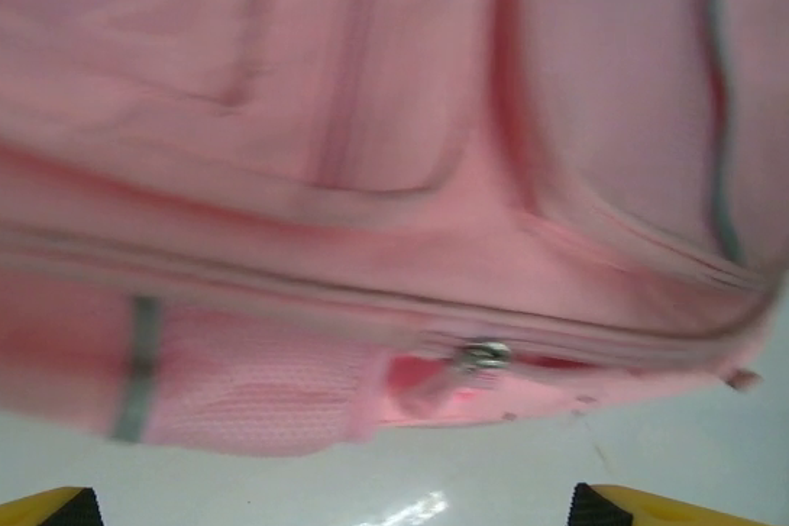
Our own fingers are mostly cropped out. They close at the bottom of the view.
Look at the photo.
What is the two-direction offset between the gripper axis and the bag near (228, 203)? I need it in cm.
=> Aligning the claw with the bag near (228, 203) in gripper coordinates takes 2.6 centimetres left and 3.4 centimetres up.
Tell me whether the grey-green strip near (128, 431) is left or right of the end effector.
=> Confirmed: left.
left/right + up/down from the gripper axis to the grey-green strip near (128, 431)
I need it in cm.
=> The gripper should go 5.8 centimetres left and 3.1 centimetres down.
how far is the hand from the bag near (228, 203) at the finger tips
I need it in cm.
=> Close to 7.8 centimetres.
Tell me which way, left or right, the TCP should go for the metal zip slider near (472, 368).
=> Right!
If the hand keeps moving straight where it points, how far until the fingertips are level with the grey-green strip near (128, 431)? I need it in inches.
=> It's 2.4 inches.
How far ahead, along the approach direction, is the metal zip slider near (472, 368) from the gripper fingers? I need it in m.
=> Estimated 0.080 metres.
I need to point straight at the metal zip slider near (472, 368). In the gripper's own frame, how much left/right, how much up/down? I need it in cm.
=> In gripper coordinates, pointing the fingers straight at the metal zip slider near (472, 368) calls for a shift of 4.3 centimetres right and 2.2 centimetres down.
